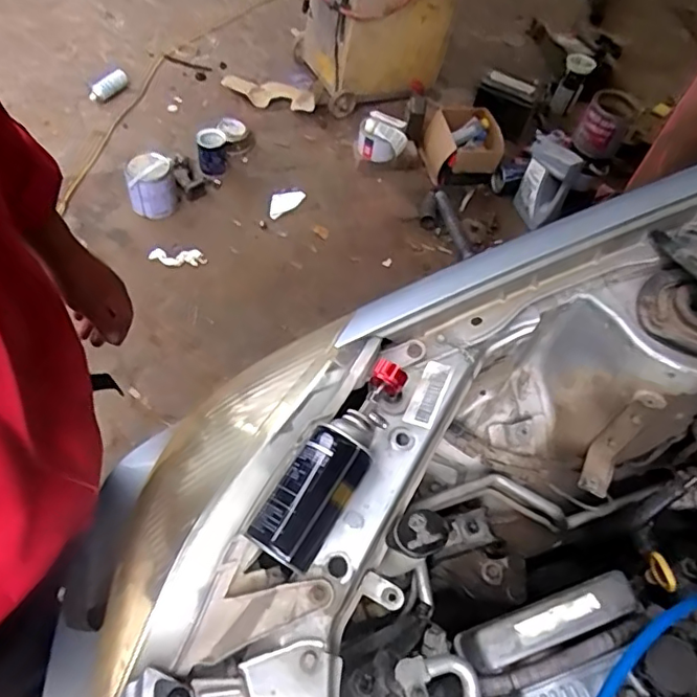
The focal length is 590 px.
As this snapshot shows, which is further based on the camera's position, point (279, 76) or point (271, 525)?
point (279, 76)

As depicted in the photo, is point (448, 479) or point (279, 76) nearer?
point (448, 479)

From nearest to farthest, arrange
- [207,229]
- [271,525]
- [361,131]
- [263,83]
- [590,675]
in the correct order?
[271,525], [590,675], [207,229], [361,131], [263,83]

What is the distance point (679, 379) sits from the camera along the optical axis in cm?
61.5

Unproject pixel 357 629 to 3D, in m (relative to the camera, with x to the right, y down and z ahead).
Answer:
(0.011, 0.338, 0.699)

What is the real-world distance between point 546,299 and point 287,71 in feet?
7.474

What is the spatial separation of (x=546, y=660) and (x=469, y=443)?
0.254 meters

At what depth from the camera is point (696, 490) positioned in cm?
72.5

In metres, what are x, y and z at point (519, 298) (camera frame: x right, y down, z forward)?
(0.188, -0.054, 0.658)

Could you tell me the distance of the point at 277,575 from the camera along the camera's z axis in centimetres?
55.2

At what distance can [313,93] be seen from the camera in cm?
248.0

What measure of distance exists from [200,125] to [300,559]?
83.85 inches

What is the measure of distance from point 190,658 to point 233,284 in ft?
4.944

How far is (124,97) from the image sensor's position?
2.346 meters

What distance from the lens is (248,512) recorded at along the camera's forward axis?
54.3 cm

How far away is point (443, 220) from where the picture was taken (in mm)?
2228

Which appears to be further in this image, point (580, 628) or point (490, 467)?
point (490, 467)

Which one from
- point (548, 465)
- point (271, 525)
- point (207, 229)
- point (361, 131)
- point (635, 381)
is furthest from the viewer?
point (361, 131)

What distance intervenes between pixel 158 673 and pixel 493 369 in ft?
1.603

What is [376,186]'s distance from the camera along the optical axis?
229.5 cm

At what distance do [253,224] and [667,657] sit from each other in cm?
181.6

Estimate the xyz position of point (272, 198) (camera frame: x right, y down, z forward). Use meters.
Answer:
(-0.276, -0.543, 2.150)

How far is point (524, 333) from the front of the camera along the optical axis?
0.666m
